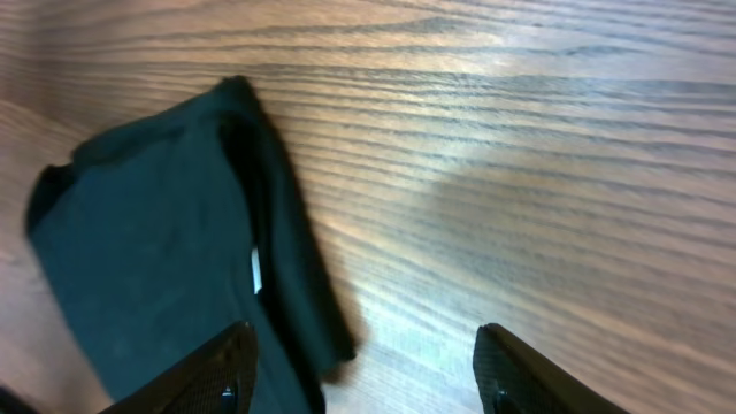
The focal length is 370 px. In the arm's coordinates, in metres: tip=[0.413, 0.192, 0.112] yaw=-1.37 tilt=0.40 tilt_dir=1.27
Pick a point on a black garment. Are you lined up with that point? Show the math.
Black garment: at (173, 194)
Going straight down, the gripper lands at: (443, 220)
Offset right in the image ~ -0.169 m
Offset up in the image ~ 0.006 m
Image right, in the arm's axes = (cos(yaw), sin(yaw)) = (cos(-1.37), sin(-1.37)) = (0.199, -0.980)
Image up, in the arm's axes = (-sin(yaw), cos(yaw)) = (0.980, 0.199)
Move = offset right * image right + offset up * image up = -0.169 * (0.199, -0.980) + 0.006 * (0.980, 0.199) = (-0.028, 0.167) m
Goal = tip + move = (0.413, 0.192) + (-0.028, 0.167) = (0.385, 0.359) m
Length of the move = sqrt((-0.028)**2 + 0.167**2) = 0.169 m
Lined up (within 0.02 m)? 0.169 >= 0.02, so no
